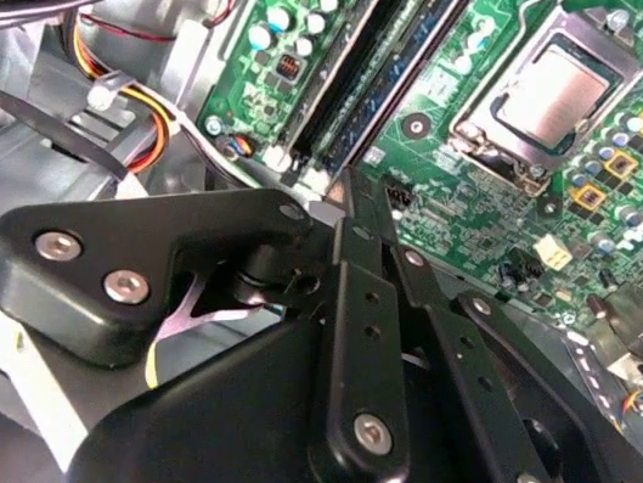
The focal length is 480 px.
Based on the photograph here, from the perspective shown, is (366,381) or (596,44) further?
(596,44)

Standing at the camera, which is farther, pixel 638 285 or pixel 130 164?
pixel 638 285

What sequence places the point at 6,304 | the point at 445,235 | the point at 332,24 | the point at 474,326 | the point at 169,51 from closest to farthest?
the point at 6,304 → the point at 474,326 → the point at 332,24 → the point at 169,51 → the point at 445,235

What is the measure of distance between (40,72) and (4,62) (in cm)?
2.3

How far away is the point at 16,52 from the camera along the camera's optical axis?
148 mm

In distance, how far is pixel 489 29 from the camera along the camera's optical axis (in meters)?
0.18

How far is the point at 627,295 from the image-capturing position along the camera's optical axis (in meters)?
0.24

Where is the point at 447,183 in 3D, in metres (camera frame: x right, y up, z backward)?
(0.057, 0.026, -0.216)

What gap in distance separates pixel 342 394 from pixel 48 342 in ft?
0.15

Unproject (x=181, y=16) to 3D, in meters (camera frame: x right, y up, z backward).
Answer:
(-0.057, 0.092, -0.195)

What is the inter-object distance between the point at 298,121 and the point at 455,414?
0.13 m

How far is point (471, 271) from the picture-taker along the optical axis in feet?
0.80

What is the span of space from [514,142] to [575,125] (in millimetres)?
24

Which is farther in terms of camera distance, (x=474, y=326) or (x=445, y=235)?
(x=445, y=235)

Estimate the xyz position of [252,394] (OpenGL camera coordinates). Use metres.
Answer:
(-0.010, -0.023, -0.071)

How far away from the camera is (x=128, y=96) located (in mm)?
176

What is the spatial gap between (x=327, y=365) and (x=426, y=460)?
0.068 feet

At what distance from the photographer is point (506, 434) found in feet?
0.25

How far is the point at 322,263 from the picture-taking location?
0.12 m

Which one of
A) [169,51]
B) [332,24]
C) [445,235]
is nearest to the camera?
[332,24]

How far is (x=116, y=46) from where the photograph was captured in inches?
7.93

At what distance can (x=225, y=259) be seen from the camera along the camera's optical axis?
0.354 ft

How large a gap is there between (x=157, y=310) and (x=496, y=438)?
5.6 centimetres
